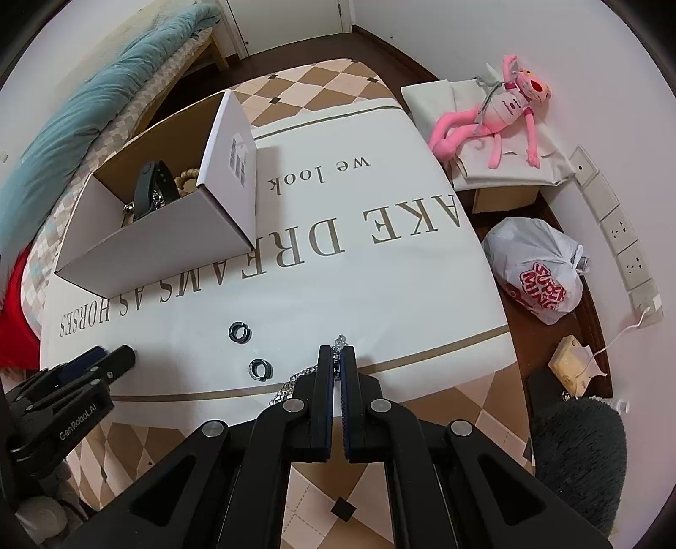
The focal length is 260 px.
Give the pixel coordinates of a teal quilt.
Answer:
(85, 118)

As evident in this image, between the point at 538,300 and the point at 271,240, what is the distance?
0.51 metres

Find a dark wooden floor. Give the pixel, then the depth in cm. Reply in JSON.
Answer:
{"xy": [545, 338], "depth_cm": 51.2}

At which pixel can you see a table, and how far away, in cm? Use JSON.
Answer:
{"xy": [380, 270], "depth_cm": 15.7}

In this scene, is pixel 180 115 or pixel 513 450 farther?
pixel 180 115

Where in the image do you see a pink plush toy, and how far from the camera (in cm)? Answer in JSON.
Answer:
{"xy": [503, 114], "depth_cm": 44.5}

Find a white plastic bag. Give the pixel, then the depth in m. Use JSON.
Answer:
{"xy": [537, 270], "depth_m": 0.416}

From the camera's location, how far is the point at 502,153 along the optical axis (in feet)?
1.59

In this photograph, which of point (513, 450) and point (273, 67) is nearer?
point (513, 450)

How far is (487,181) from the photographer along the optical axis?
462mm

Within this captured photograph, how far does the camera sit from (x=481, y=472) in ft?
0.14

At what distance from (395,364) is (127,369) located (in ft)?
0.66

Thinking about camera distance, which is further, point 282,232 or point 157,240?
point 282,232

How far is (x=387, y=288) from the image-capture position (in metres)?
0.15

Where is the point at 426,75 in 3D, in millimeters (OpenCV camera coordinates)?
(429, -1002, 870)

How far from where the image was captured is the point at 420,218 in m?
0.17

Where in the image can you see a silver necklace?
[292,382]

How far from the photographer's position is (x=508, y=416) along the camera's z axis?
0.12m

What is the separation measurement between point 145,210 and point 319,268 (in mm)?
138

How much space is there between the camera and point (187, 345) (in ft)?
0.52

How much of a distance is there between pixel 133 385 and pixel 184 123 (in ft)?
0.74

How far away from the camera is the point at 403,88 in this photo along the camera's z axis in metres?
0.60

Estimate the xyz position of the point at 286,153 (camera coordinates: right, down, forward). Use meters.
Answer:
(-0.043, -0.119, 0.206)
